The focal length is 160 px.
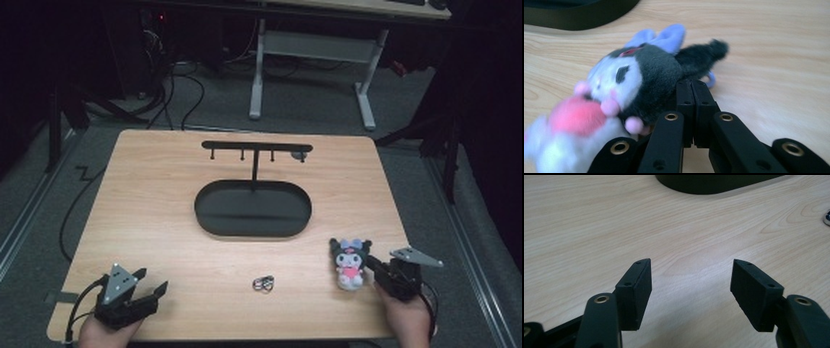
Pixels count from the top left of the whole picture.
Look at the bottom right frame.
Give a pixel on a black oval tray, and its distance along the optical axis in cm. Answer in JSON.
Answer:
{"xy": [719, 184], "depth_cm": 22.5}

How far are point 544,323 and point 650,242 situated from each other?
114 millimetres

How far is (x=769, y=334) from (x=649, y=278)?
0.10 meters

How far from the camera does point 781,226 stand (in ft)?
0.64

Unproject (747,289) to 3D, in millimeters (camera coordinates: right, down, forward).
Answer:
(37, 14, 82)

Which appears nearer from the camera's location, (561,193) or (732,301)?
(732,301)

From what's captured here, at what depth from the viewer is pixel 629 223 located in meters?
0.19

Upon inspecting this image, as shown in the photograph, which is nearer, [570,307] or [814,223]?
[570,307]

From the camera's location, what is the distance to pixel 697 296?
137mm

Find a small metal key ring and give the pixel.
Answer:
(825,218)

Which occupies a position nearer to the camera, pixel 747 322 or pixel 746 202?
pixel 747 322

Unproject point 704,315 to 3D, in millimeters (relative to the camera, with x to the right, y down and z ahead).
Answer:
(22, 44, 127)

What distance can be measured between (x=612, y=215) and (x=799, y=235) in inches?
9.05

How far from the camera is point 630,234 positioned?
18.0 cm

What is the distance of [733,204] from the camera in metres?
0.22

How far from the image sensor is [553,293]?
0.14 metres

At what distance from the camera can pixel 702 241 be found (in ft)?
0.58

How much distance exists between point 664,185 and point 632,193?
0.169ft

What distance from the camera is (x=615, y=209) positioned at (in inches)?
8.13
